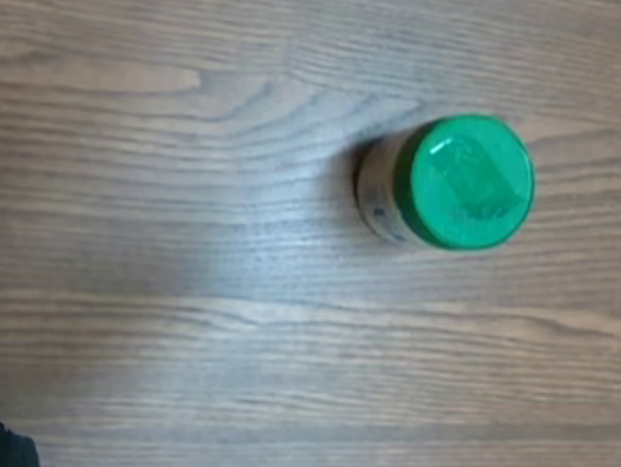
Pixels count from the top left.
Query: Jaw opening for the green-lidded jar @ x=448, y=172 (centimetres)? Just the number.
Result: 6
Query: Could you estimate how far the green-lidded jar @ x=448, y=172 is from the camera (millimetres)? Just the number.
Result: 321
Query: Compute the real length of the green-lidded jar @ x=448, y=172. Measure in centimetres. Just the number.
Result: 9
